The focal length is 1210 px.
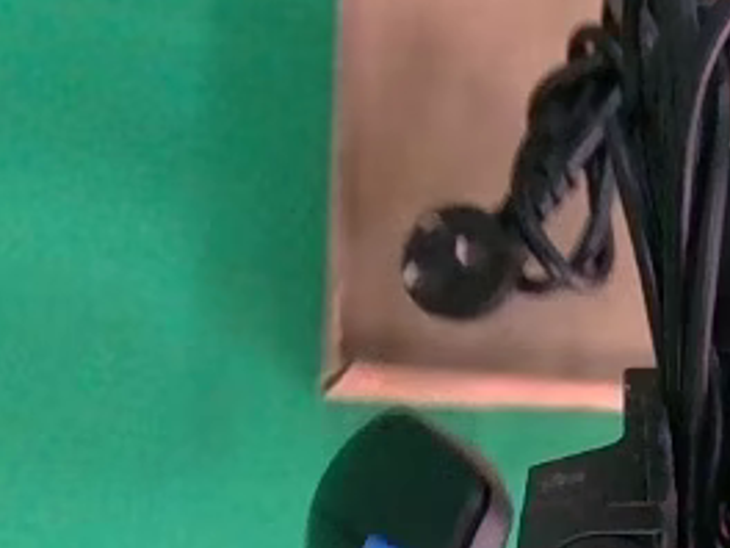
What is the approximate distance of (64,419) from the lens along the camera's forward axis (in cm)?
42.8

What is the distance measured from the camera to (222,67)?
0.457 meters

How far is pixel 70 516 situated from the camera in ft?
1.389

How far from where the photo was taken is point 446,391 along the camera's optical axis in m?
0.417

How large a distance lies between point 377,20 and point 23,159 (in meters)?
0.130

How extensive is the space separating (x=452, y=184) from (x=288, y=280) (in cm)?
6.9

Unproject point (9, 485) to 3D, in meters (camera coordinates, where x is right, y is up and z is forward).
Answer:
(-0.113, -0.070, 0.423)

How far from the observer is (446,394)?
0.417 meters

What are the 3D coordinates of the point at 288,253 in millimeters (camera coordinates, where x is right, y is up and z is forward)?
(-25, 7, 448)

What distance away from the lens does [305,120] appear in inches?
18.02

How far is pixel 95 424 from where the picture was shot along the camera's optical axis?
16.91 inches

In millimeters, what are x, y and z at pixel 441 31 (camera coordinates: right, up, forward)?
(30, 89, 462)

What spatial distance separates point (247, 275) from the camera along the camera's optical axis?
1.459 feet

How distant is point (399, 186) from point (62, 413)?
13.8 cm

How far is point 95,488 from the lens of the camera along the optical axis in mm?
426
